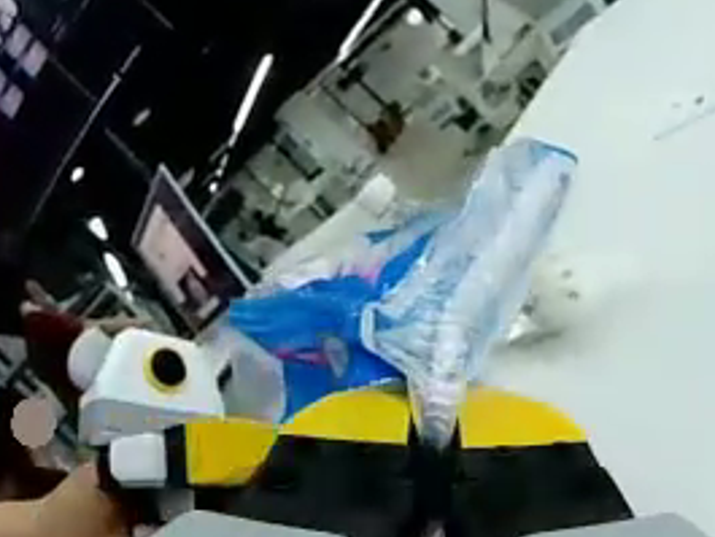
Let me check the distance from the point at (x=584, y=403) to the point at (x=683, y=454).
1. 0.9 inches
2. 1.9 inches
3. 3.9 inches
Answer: 3
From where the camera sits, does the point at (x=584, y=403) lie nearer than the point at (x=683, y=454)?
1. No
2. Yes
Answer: 1
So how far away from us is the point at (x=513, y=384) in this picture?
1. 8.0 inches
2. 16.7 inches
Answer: 2
